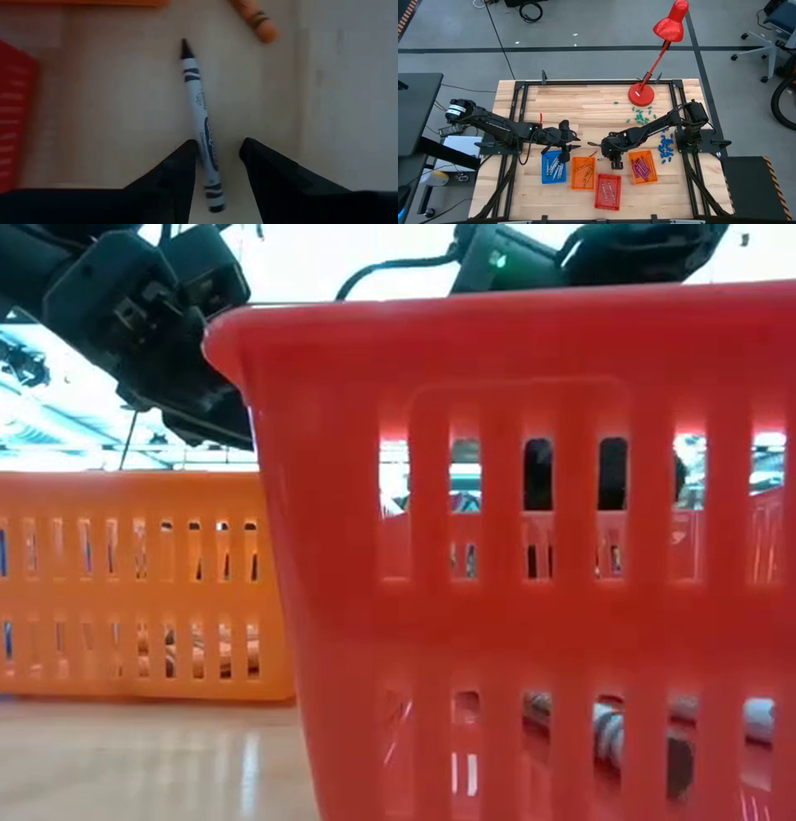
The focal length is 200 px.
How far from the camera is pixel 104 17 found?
0.104m

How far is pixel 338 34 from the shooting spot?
0.099m

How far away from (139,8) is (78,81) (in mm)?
49

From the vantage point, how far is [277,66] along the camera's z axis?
0.328ft

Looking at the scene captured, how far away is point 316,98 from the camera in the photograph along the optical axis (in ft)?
0.324

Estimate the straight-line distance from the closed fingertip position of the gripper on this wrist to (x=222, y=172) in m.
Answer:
0.014

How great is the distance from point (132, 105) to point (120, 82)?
0.044 feet

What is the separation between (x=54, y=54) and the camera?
104mm

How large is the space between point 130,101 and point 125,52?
25 mm

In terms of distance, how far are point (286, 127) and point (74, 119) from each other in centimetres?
10.7

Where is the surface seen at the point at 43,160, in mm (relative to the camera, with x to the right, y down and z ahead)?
(-81, 25, 103)

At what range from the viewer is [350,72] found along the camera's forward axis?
0.099 meters

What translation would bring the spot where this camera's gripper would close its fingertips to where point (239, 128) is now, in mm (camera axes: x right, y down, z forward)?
(8, -11, -9)

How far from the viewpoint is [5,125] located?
9.3 centimetres

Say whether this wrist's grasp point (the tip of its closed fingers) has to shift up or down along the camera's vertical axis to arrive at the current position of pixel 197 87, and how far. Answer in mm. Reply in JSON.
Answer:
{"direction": "up", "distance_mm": 30}

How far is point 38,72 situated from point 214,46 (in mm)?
92

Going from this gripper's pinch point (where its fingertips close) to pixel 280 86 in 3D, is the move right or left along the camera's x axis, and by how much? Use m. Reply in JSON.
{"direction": "right", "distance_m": 0.028}

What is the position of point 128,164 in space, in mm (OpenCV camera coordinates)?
(-36, 26, 101)

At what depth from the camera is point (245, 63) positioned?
10.0 centimetres

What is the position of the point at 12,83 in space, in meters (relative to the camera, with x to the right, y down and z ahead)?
(-0.087, -0.013, 0.093)

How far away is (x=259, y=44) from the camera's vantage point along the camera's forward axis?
10.0 cm

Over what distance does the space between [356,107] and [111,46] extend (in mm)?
126
